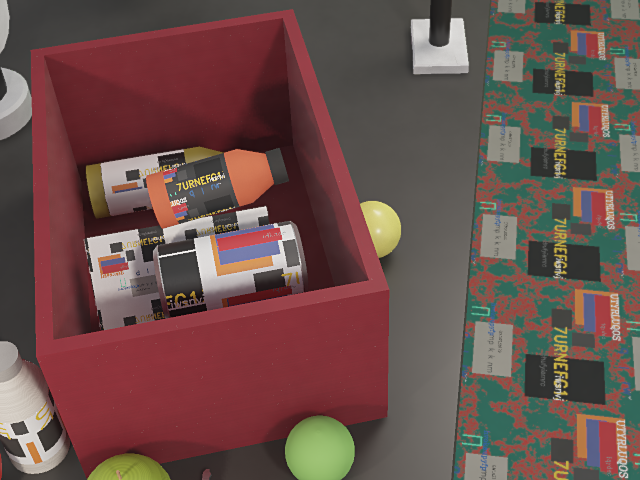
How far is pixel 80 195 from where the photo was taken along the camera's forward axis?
1.052 m

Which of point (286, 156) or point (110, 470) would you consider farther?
point (286, 156)

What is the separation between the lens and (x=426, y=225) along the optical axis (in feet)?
3.347

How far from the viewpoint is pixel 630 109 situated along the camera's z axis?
240.7 cm

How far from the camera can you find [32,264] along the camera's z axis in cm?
100.6

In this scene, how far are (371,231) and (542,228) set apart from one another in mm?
1272

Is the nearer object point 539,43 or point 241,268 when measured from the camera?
point 241,268

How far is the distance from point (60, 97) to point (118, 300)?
0.252 meters

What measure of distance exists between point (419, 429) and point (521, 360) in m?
1.102

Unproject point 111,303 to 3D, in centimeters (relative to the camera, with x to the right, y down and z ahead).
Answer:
(-18.1, 5.5, 86.6)

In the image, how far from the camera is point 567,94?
245.6 centimetres

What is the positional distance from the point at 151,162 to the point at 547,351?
3.716 ft

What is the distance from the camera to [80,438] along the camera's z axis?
793mm

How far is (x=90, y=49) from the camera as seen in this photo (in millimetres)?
968

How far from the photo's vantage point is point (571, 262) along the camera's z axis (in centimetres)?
207.8

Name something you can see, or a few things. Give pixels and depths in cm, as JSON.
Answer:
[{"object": "bottle", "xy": [213, 185], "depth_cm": 83.7}]

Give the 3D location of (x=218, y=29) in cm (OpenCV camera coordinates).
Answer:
(-10.0, -20.7, 98.2)

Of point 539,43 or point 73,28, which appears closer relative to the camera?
point 73,28
